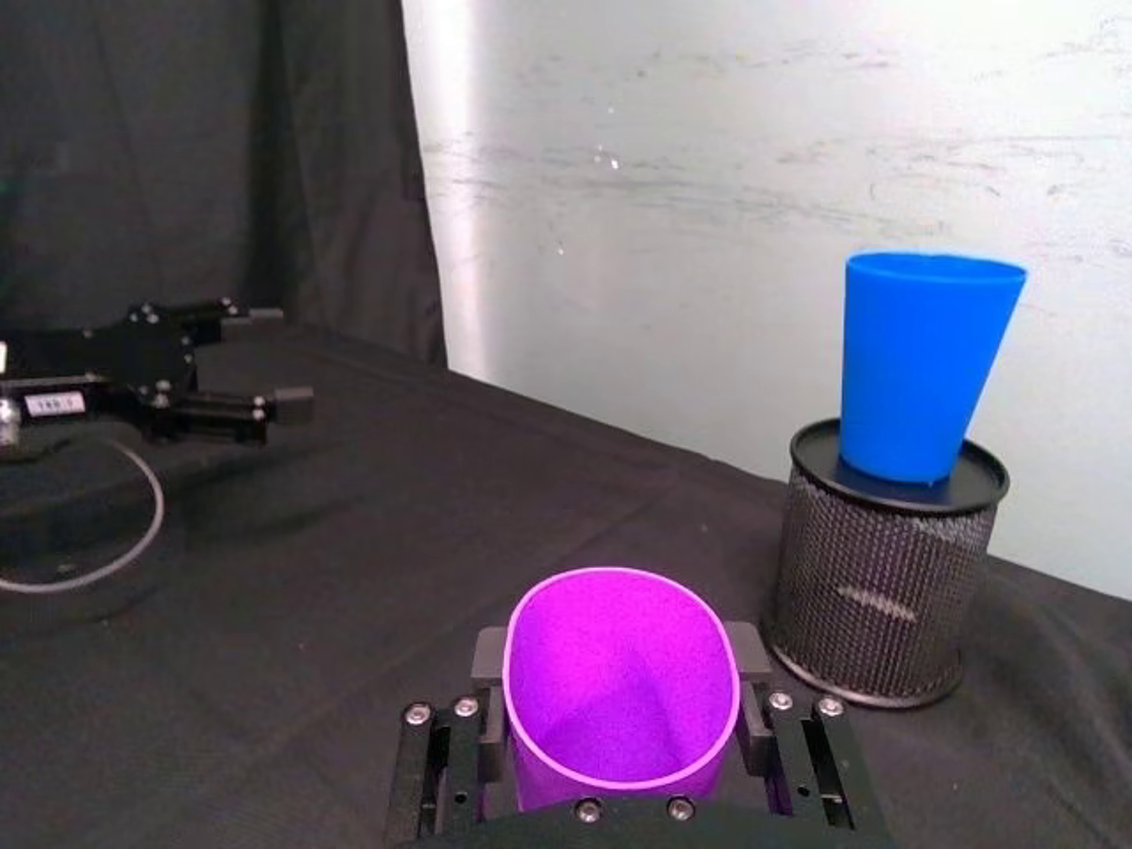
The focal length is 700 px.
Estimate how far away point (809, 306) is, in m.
0.735
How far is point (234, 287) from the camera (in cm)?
82.2
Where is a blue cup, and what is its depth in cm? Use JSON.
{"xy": [925, 317], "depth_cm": 24.4}
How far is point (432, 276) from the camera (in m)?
0.992
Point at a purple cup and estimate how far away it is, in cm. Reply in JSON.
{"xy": [619, 662], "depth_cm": 16.9}
